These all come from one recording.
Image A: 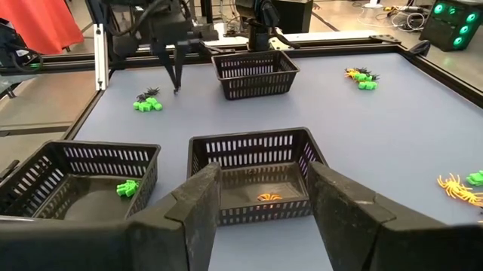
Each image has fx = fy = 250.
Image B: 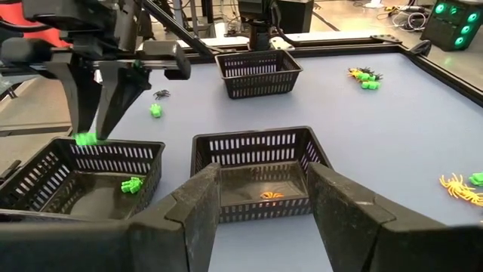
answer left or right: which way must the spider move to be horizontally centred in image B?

Right.

